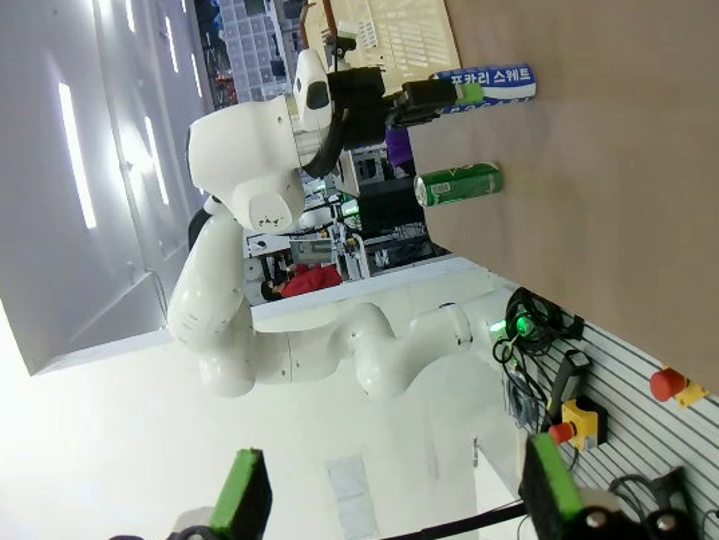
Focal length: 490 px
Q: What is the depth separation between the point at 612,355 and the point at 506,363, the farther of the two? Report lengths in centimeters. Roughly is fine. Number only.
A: 35
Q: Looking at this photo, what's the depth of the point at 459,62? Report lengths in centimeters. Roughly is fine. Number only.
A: 76
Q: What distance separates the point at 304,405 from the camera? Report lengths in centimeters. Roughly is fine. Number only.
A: 207
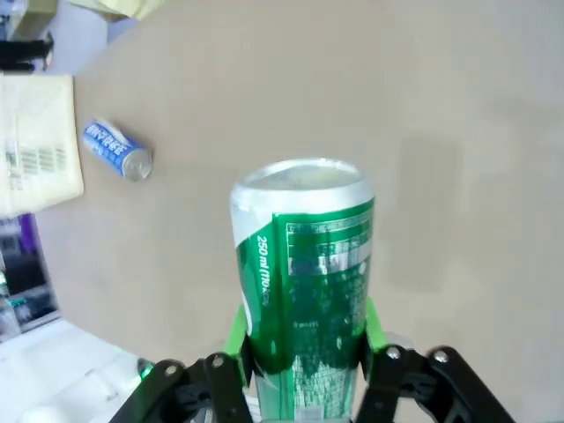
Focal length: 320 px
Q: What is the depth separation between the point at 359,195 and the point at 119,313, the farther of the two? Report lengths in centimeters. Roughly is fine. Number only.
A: 45
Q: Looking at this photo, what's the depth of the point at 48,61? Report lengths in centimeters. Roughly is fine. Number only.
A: 214
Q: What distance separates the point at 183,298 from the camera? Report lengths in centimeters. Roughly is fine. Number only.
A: 45
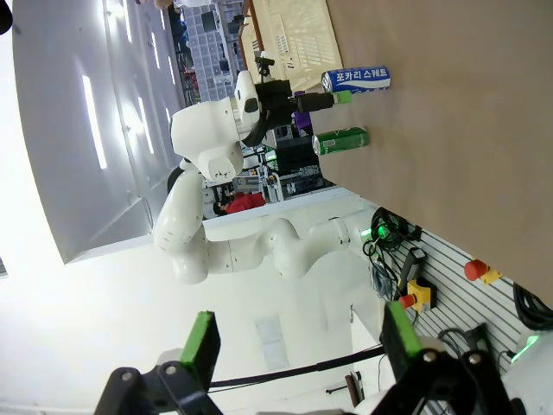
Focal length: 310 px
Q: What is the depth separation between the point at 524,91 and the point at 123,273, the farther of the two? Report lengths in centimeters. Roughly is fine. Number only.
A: 169
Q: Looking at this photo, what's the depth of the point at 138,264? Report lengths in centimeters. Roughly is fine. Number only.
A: 195
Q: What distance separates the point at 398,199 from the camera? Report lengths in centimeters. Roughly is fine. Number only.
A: 66
